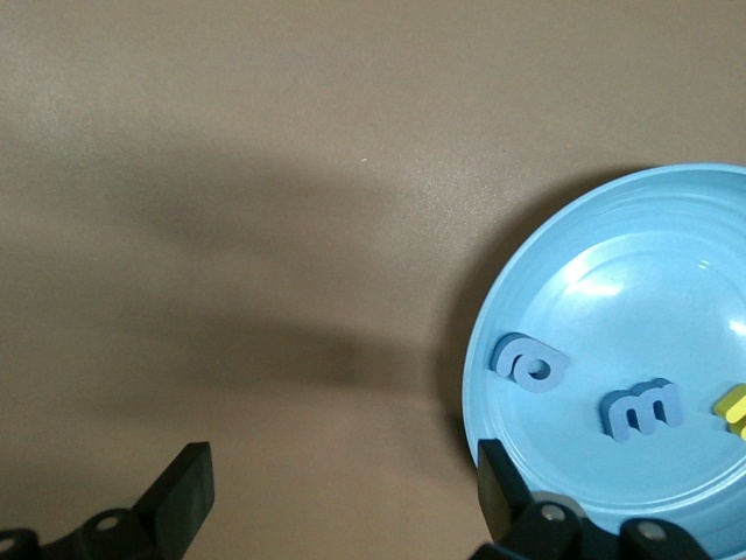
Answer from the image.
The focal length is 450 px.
In this image, is the blue plate at (699,245) less than 10 in from the tips of the fingers? -> yes
